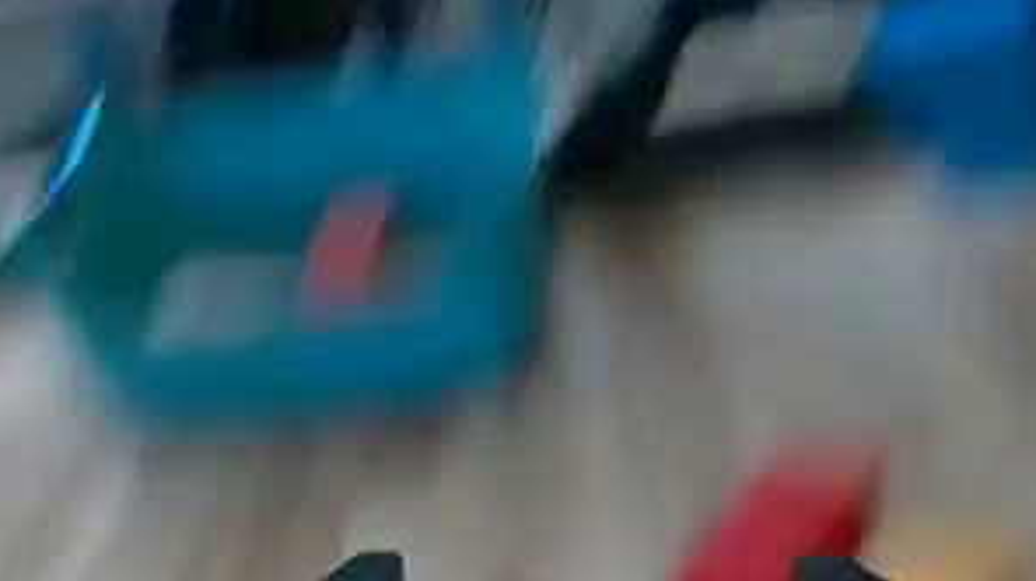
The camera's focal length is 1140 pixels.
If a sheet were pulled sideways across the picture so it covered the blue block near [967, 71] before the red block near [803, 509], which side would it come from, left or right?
right
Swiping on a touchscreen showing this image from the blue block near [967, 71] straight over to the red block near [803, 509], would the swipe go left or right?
left
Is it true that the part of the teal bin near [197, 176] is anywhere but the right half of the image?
yes
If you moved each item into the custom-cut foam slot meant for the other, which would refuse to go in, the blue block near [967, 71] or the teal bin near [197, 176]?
the teal bin
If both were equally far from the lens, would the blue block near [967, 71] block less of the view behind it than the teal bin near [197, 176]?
yes
